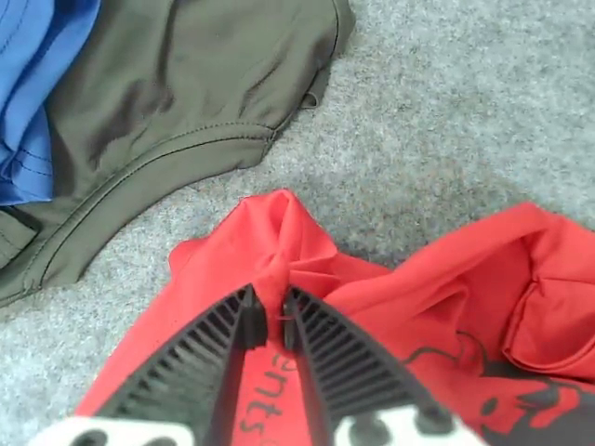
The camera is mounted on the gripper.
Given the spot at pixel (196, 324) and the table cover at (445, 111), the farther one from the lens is the table cover at (445, 111).
